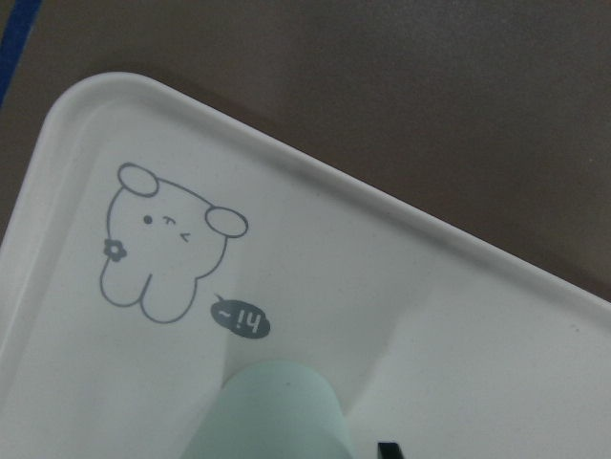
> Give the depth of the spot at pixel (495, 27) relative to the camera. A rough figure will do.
18cm
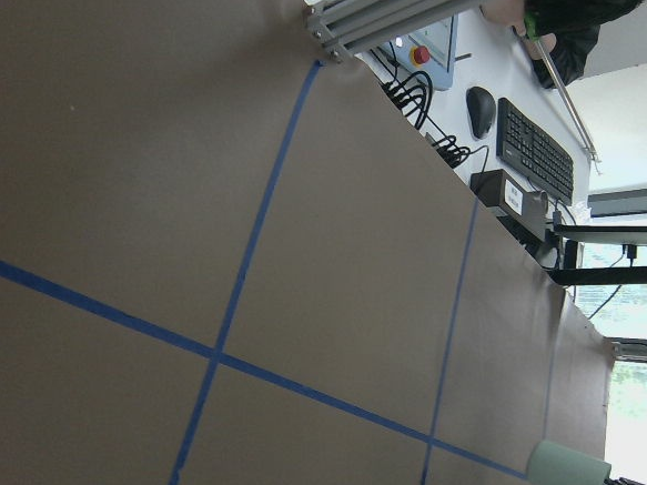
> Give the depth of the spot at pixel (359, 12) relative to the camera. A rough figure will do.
55cm
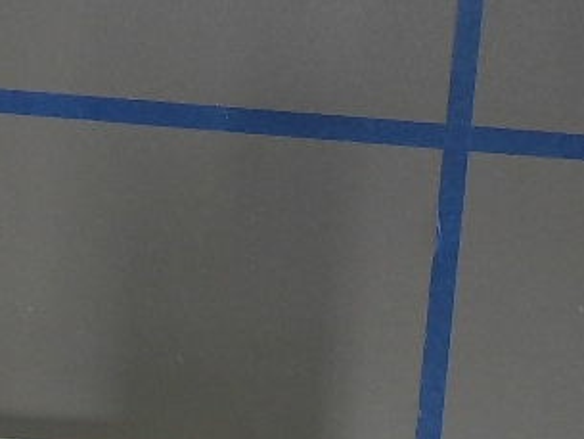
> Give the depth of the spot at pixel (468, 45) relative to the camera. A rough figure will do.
35cm
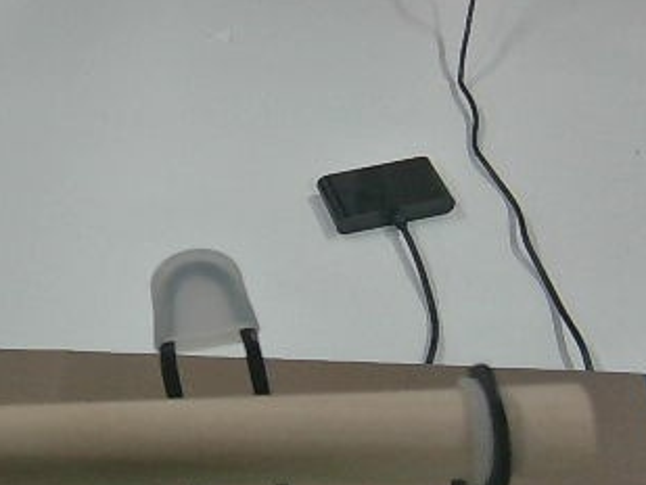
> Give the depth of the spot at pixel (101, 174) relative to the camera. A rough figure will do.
65cm
